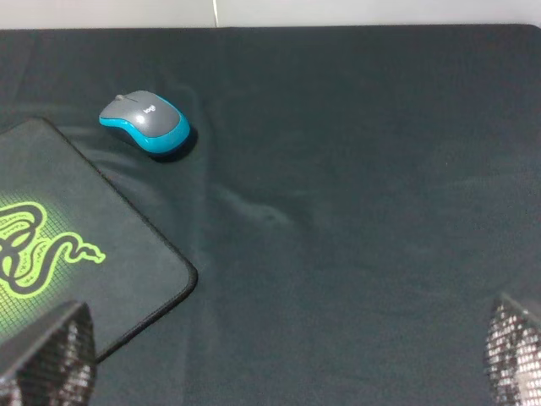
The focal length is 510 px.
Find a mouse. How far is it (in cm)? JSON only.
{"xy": [145, 120], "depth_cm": 46.5}
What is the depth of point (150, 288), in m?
0.396
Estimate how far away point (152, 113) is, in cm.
46.8
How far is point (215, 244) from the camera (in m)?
0.422
